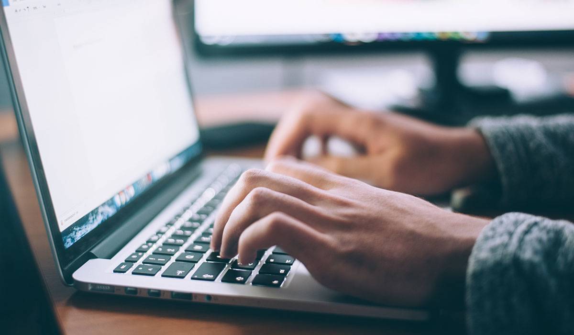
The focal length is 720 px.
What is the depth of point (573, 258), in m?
0.45
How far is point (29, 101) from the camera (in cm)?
48.8
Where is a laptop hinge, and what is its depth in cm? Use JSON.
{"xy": [144, 216], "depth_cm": 59.0}
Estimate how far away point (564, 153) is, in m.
0.64
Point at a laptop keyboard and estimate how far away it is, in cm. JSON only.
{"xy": [196, 252], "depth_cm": 52.3}
